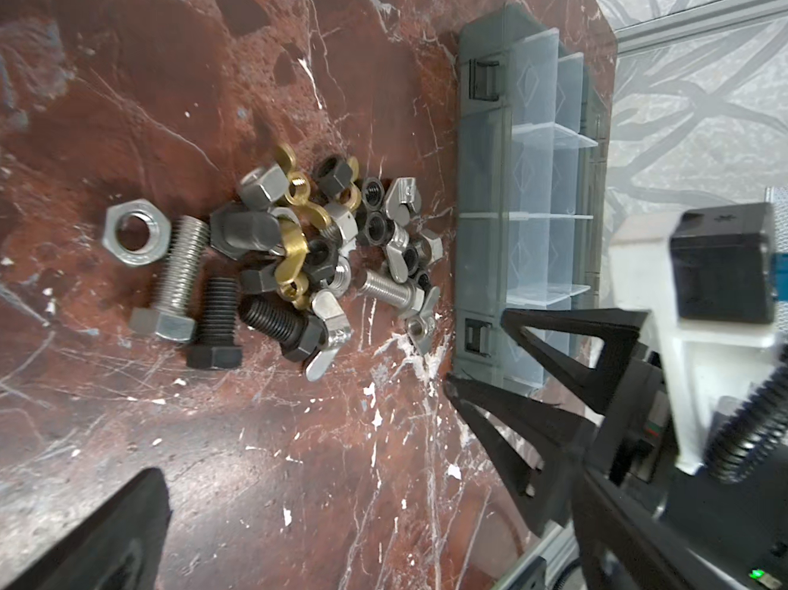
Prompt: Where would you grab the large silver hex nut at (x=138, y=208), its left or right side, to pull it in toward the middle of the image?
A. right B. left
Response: A.

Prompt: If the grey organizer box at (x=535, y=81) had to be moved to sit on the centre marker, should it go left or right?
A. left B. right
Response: A.

